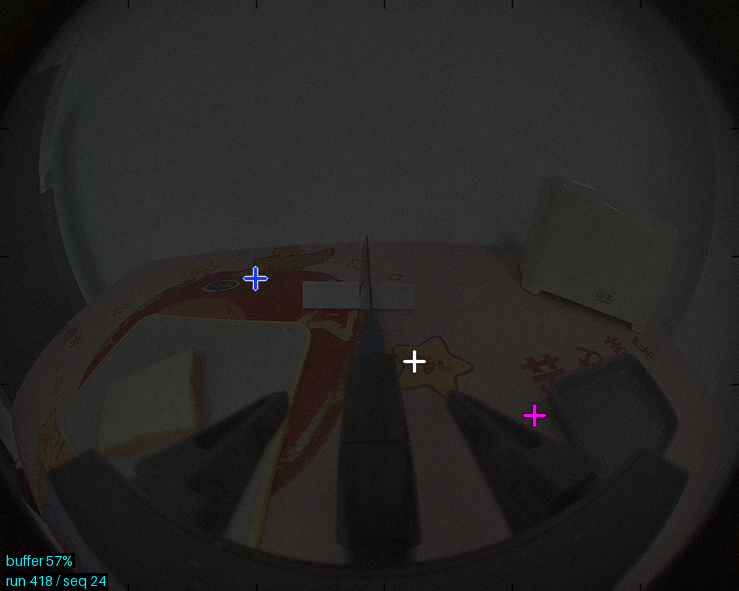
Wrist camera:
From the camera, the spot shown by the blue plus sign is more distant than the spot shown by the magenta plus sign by 174 millimetres.
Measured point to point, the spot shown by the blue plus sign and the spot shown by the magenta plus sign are 348 millimetres apart.
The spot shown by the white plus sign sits 148 millimetres from the camera.
